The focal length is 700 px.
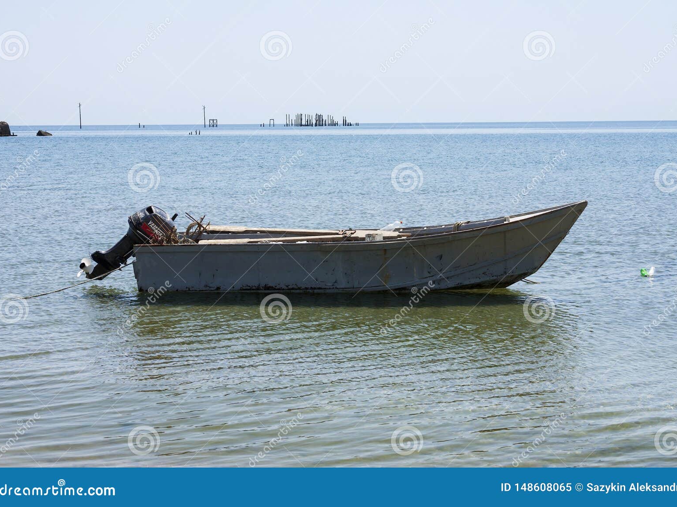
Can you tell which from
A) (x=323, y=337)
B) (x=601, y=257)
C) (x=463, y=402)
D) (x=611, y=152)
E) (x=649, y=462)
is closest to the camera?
(x=649, y=462)

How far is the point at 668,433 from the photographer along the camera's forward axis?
7.80 metres

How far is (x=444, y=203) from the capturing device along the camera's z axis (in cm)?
3118

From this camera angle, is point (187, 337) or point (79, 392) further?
point (187, 337)

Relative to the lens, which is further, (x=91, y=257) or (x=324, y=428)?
(x=91, y=257)

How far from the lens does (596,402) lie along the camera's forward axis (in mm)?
8758

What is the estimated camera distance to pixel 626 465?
23.5ft

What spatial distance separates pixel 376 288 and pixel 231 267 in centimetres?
295

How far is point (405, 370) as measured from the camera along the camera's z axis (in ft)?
33.3

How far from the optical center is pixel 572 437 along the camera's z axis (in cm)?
782

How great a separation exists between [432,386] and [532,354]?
7.46 ft

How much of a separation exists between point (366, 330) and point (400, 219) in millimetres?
14071

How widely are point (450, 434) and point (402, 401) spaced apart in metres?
1.10

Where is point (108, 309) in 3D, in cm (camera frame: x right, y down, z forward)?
(-460, 112, 1410)

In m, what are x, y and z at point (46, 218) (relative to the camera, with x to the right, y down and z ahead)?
(-11.19, -1.36, 27.07)

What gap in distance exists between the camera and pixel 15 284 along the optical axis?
1596 centimetres

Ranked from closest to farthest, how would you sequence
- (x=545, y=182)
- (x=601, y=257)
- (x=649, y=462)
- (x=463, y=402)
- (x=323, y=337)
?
(x=649, y=462) < (x=463, y=402) < (x=323, y=337) < (x=601, y=257) < (x=545, y=182)

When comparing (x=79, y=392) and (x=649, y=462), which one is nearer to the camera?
(x=649, y=462)

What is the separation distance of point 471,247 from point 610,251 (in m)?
7.17

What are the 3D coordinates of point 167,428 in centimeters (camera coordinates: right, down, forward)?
(-197, 202, 814)

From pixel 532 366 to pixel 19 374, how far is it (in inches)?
291

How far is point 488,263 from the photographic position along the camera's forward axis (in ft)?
45.8

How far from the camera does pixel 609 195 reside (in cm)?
3444
